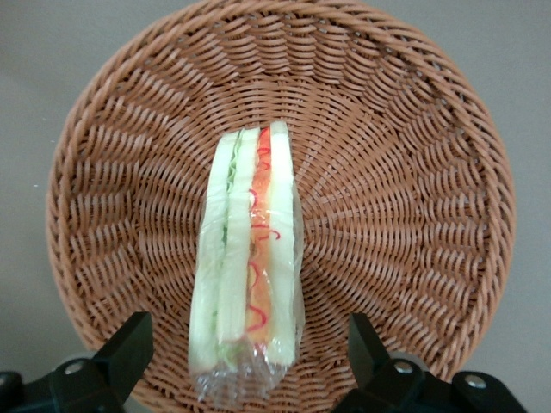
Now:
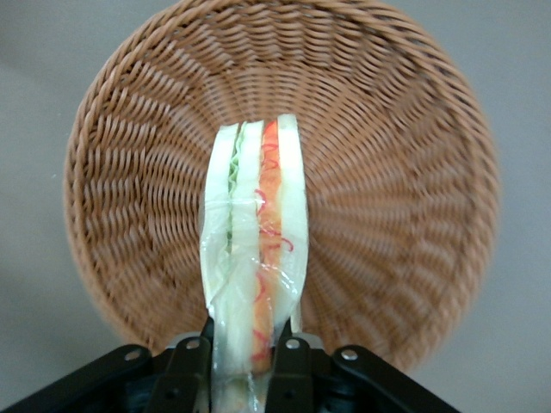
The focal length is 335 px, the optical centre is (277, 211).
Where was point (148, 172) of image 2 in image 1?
[141, 187]
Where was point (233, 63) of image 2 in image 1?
[239, 75]
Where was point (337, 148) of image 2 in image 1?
[344, 169]
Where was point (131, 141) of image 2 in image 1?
[124, 153]
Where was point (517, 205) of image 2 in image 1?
[523, 233]
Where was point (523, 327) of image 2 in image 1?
[526, 358]
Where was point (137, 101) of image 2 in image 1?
[133, 111]
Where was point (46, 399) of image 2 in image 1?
on the gripper
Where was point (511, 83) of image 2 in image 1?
[520, 110]
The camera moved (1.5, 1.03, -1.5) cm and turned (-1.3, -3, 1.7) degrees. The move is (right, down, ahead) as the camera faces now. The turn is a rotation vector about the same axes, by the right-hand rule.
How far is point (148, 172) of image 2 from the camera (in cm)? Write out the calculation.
In image 1: (141, 187)
Lens distortion: small
With the camera's turn undone = (141, 187) rotated by (1.3, 3, -1.7) degrees = (160, 184)
Disparity in x = 160 - 148 = 12 px
Pixels from centre = 160 - 277 = -117 px
Depth = (focal length * move right - pixels from centre * move ahead) / disparity = (335 * 1.5 - (-117) * (-1.5)) / 12 = (502.5 - 175.5) / 12 = 327 / 12 = 27.2 cm
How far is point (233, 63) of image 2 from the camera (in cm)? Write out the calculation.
In image 1: (239, 75)
Lens distortion: small
With the camera's turn undone = (239, 75) rotated by (1.3, 3, -1.7) degrees = (252, 68)
Disparity in x = 252 - 233 = 19 px
Pixels from centre = 252 - 277 = -25 px
Depth = (focal length * move right - pixels from centre * move ahead) / disparity = (335 * 1.5 - (-25) * (-1.5)) / 19 = (502.5 - 37.5) / 19 = 465 / 19 = 24.5 cm
